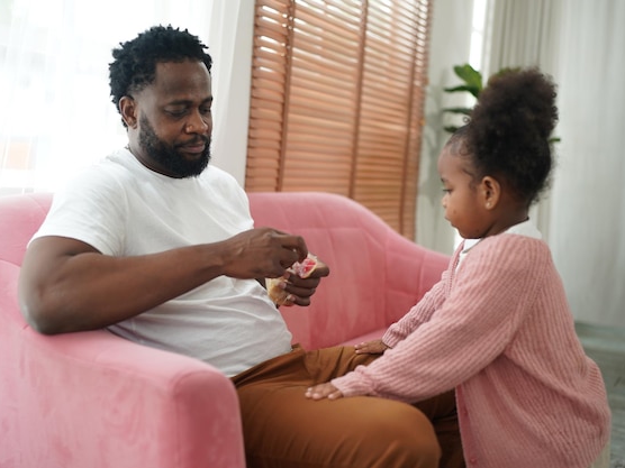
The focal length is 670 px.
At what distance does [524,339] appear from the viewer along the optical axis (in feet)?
4.15

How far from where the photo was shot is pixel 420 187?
415cm

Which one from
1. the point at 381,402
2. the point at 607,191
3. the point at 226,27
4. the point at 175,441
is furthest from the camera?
the point at 607,191

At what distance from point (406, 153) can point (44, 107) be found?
251 centimetres

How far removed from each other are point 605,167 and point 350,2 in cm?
251

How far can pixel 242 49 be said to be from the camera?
243 cm

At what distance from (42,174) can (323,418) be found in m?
1.01

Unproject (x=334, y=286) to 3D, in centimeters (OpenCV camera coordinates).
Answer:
(7, 18, 229)

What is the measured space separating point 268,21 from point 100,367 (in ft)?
5.80

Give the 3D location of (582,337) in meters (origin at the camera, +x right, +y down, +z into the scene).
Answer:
(1.75, 0.67, 4.41)

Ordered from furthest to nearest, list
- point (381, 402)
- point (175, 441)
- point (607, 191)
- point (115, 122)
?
point (607, 191), point (115, 122), point (381, 402), point (175, 441)

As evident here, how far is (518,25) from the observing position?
4840mm

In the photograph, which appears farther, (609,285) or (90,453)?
(609,285)

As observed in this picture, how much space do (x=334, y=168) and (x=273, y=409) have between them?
1980mm

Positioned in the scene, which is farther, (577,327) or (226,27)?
(577,327)

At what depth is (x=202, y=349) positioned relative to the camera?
1384 mm

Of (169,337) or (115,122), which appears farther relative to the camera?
(115,122)

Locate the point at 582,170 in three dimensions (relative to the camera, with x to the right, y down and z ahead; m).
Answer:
(1.88, -0.45, 4.74)

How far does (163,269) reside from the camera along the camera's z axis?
1.24m

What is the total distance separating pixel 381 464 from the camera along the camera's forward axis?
111 centimetres

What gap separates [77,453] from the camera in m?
1.18

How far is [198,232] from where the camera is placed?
4.97 ft

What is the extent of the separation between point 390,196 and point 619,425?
5.30ft
